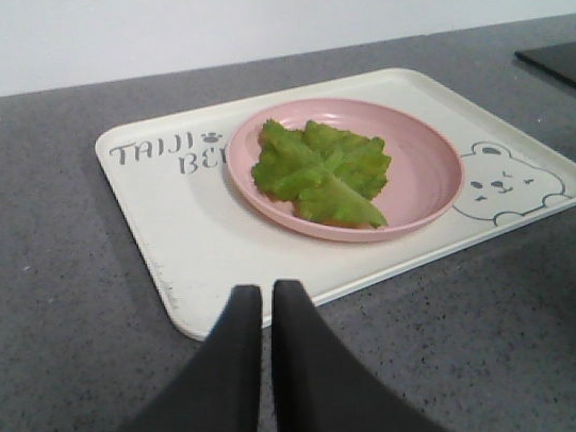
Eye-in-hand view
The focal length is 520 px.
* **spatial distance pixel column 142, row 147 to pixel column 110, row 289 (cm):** 18.0
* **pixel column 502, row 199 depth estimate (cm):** 45.4
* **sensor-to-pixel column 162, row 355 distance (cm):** 31.3
